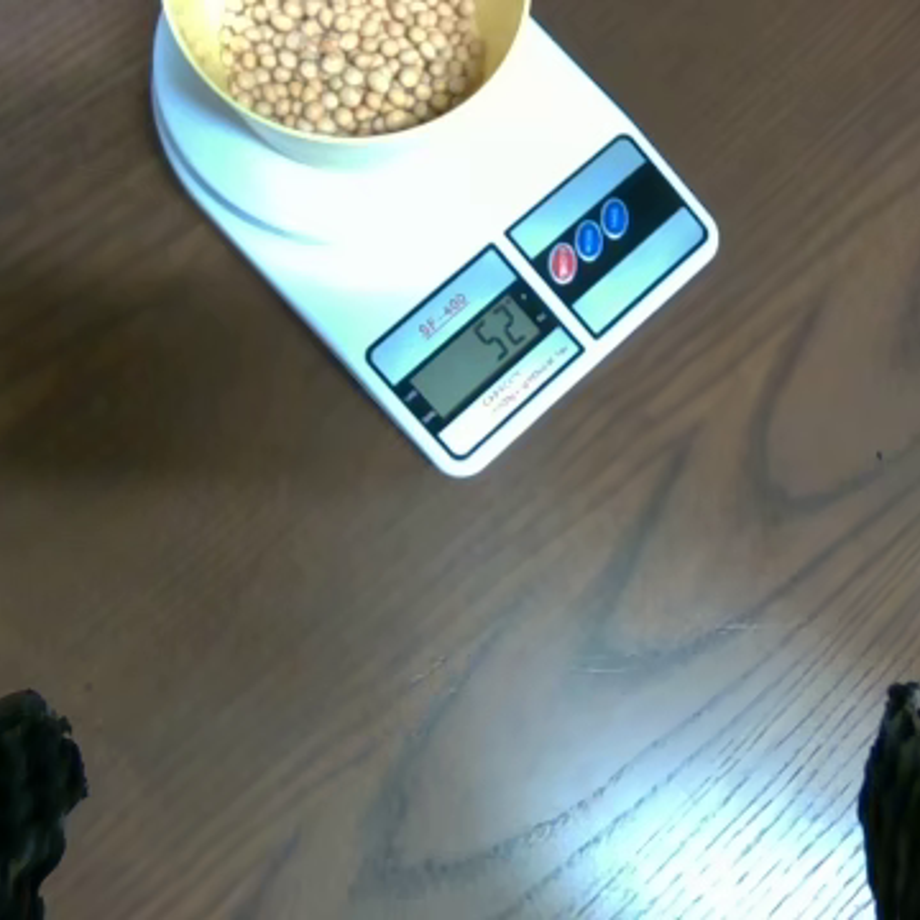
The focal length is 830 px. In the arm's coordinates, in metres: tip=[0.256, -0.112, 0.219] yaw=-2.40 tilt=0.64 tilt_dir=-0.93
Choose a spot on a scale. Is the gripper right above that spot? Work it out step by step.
Scale: at (497, 305)
Going straight down, the gripper lands at: (424, 655)
Error right in the picture ≈ 0.025 m
Error up in the picture ≈ 0.133 m
Picture right, in the arm's axes = (cos(yaw), sin(yaw)) = (cos(-2.40), sin(-2.40)) = (-0.737, -0.675)
Picture up, in the arm's axes = (-sin(yaw), cos(yaw)) = (0.675, -0.737)
Move = error right · picture right + error up · picture up = 0.025 · (-0.737, -0.675) + 0.133 · (0.675, -0.737) = (0.071, -0.115) m
Target = tip + move = (0.256, -0.112) + (0.071, -0.115) = (0.327, -0.227) m
Distance to move = √(0.071² + (-0.115)²) = 0.135 m
Lined up (within 0.02 m)? 0.135 ≥ 0.02, so no
